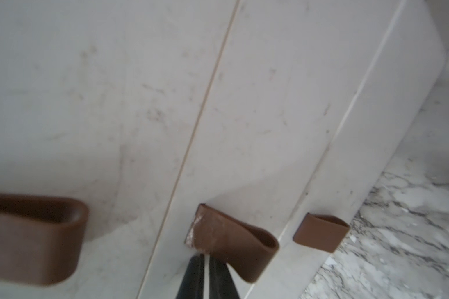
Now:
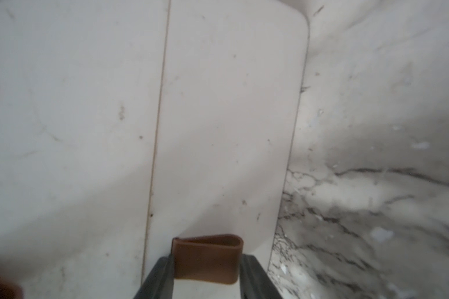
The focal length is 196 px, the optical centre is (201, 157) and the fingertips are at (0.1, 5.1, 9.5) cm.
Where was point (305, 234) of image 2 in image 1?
[385, 218]
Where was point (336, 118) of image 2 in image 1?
[448, 143]
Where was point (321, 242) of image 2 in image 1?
[402, 227]
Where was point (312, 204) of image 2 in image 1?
[399, 199]
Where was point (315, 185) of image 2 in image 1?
[407, 186]
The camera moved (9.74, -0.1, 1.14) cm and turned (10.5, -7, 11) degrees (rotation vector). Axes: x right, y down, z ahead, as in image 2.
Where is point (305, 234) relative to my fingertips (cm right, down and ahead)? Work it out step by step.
In image 1: (385, 218)
Lens distortion: small
Corrected for the turn = (385, 218) rotated by (-10.5, 7, -11) degrees = (466, 224)
Parallax in x = 466 - 305 = 161 px
Pixels from centre = 466 - 201 = 265 px
Depth = (focal length * move right - pixels from centre * move ahead) / parallax = (196 * 9.74 - 265 * 1.14) / 161 = (1909.04 - 302.1) / 161 = 1606.94 / 161 = 10.0 cm
Right of the camera ~ 5.3 cm
Down from the camera ~ 3.6 cm
Offset = (right, down, depth) - fingertips = (5.3, 3.6, 10.0) - (0.1, 5.1, 9.5) = (5.2, -1.5, 0.5) cm
Between the fingers? no
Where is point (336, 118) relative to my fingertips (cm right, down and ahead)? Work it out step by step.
In image 1: (448, 143)
Lens distortion: small
Corrected for the turn = (448, 143) rotated by (-10.5, 7, -11) degrees = (509, 122)
Parallax in x = 509 - 336 = 173 px
Pixels from centre = 509 - 201 = 308 px
Depth = (focal length * move right - pixels from centre * move ahead) / parallax = (196 * 9.74 - 308 * 1.14) / 173 = (1909.04 - 351.12) / 173 = 1557.92 / 173 = 9.0 cm
Right of the camera = (x - centre x) * depth / focal length = (336 - 201) * 9.0 / 196 = 6.2 cm
Down from the camera = (y - centre y) * depth / focal length = (118 - 157) * 9.0 / 196 = -1.8 cm
Offset = (right, down, depth) - fingertips = (6.2, -1.8, 9.0) - (0.1, 5.1, 9.5) = (6.1, -6.9, -0.5) cm
Between the fingers? no
